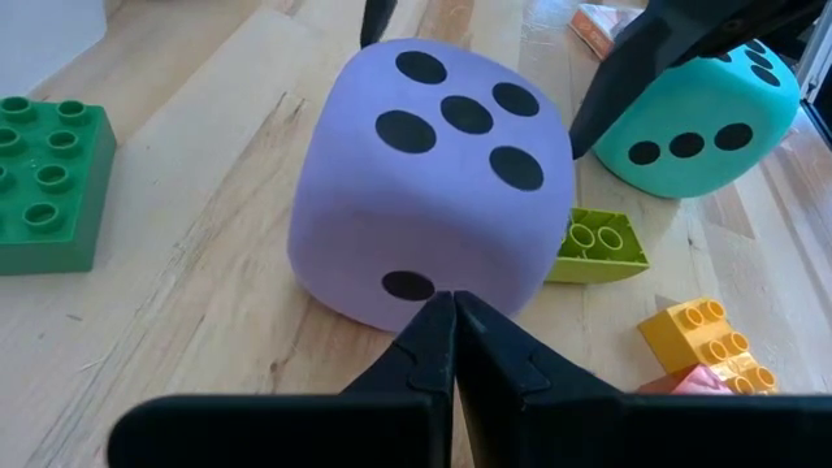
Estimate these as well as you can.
If the teal die near x=706, y=122 tows the green brick near x=56, y=135 behind it, which way is the pair heading in the image, left or right? right
After img = np.flipud(img), which side of the green brick near x=56, y=135 is the teal die near x=706, y=122 on, left or right? right
If the lens is focused on the green brick near x=56, y=135, should I tell the photographer to turn the focus nearer or farther to sharpen the teal die near x=706, y=122? farther
